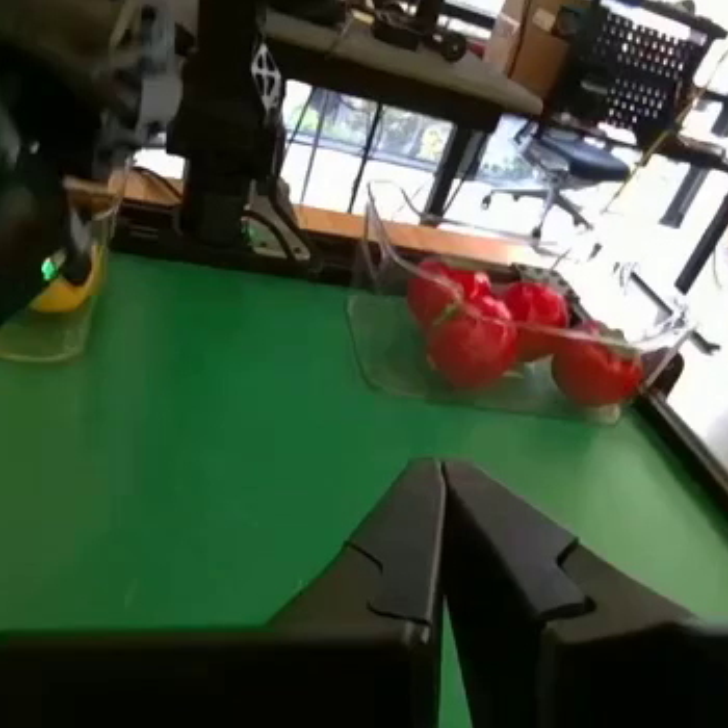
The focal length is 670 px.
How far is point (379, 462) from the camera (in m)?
0.43
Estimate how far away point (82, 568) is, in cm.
30.6
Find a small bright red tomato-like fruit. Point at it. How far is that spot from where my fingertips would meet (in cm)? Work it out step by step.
Where the fingertips would meet: pixel (455, 482), depth ≈ 10.9 cm
Small bright red tomato-like fruit: pixel (473, 335), depth ≈ 49.4 cm
Forward = object depth - fingertip depth = 49.4 - 10.9 = 38.5 cm
Right of the fingertips ≈ 5.0 cm
Down from the fingertips ≈ -4.3 cm
Total distance = √(forward² + right² + down²) = √(38.5² + 5.0² + (-4.3)²) = 39.1 cm
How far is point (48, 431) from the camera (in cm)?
36.8
